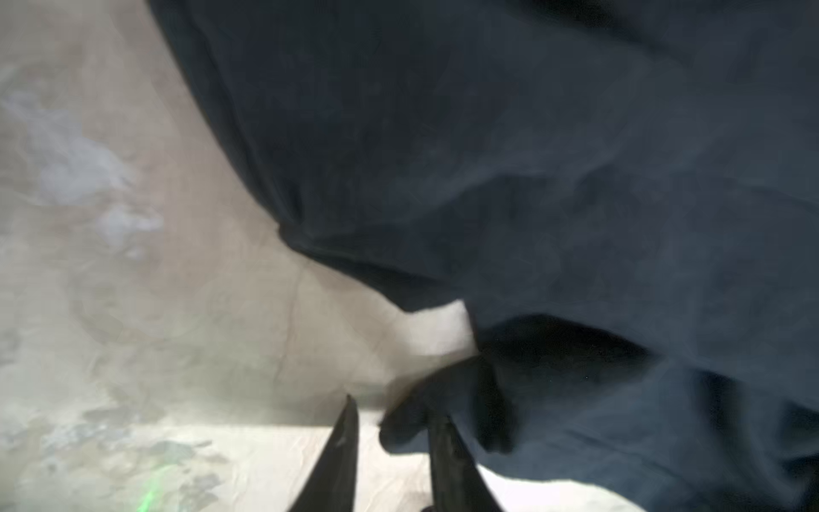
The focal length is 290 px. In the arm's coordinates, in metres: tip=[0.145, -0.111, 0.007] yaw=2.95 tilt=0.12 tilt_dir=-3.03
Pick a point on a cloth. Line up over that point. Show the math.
Cloth: at (559, 162)
Going straight down, the gripper lands at: (393, 413)
Error right in the image ≈ 0.035 m
Error up in the image ≈ 0.075 m
Image right, in the arm's axes = (cos(yaw), sin(yaw)) = (cos(2.95), sin(2.95)) = (-0.982, 0.190)
Image up, in the arm's axes = (-sin(yaw), cos(yaw)) = (-0.190, -0.982)
Move = error right × image right + error up × image up = 0.035 × (-0.982, 0.190) + 0.075 × (-0.190, -0.982) = (-0.049, -0.067) m
Target = tip + move = (0.145, -0.111) + (-0.049, -0.067) = (0.096, -0.178) m
Distance to move = √((-0.049)² + (-0.067)²) = 0.083 m
Lined up already (within 0.02 m)? 0.083 ≥ 0.02, so no
